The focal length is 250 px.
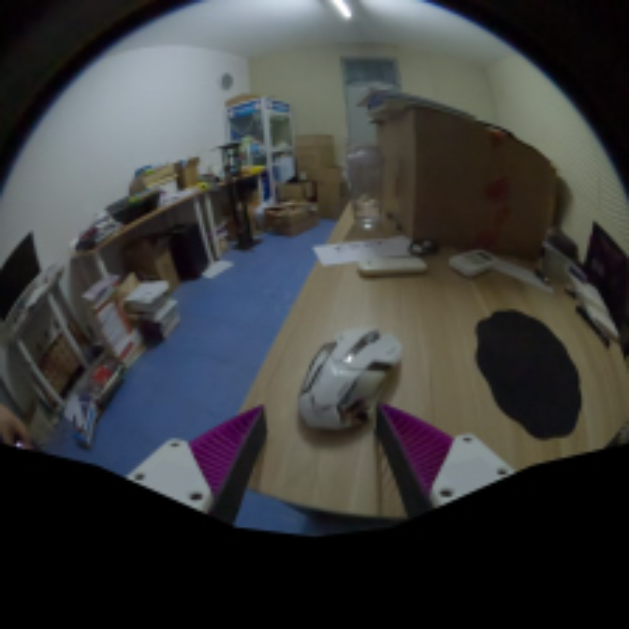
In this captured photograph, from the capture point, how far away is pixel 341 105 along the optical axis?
2.593m

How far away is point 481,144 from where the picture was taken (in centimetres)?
31.3

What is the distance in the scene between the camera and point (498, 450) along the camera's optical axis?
0.471 ft

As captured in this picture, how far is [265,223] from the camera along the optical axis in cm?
278.7

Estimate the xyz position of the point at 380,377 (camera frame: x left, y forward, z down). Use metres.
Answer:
(-0.055, 0.196, 0.053)

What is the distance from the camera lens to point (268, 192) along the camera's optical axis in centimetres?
306.3

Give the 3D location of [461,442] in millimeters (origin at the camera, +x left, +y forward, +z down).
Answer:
(-69, 87, 60)

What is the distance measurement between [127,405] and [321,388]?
4.446 ft

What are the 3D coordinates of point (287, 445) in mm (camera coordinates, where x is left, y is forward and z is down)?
(23, 185, 110)

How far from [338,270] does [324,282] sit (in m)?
0.043

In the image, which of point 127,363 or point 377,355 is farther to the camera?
point 127,363

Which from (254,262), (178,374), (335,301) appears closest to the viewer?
(335,301)

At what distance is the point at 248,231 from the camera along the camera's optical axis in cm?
247.8

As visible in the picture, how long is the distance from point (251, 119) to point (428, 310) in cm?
357.3

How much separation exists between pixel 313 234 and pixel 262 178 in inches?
46.73

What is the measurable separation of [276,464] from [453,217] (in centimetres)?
53.5

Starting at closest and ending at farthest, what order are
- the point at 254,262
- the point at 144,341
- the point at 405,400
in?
1. the point at 405,400
2. the point at 144,341
3. the point at 254,262

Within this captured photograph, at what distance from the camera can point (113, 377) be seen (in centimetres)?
100.0

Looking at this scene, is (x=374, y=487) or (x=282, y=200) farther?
(x=282, y=200)

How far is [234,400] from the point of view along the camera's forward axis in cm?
103.6

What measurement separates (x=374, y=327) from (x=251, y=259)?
2.125m

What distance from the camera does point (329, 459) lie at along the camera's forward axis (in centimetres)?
17.2

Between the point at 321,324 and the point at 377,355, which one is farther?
the point at 321,324
